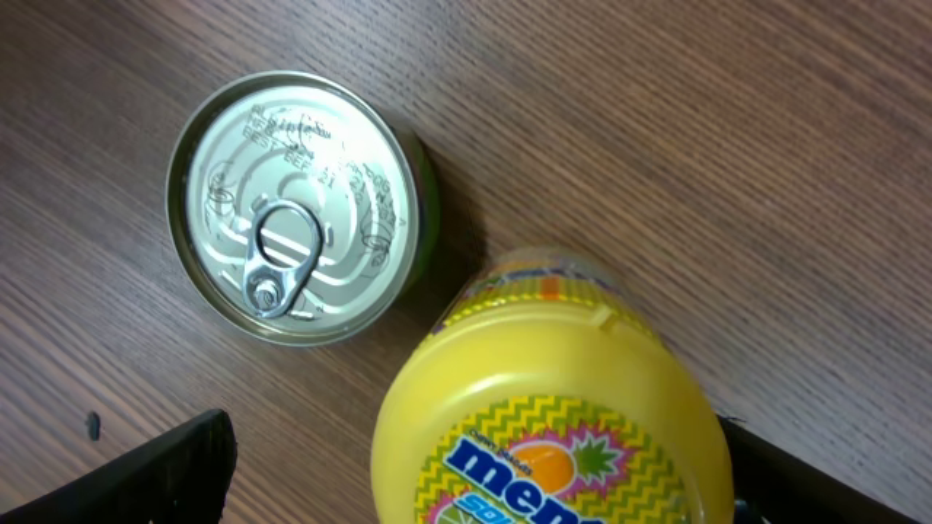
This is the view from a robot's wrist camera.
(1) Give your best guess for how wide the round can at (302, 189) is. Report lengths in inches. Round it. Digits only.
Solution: 3
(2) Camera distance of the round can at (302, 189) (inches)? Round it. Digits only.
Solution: 5
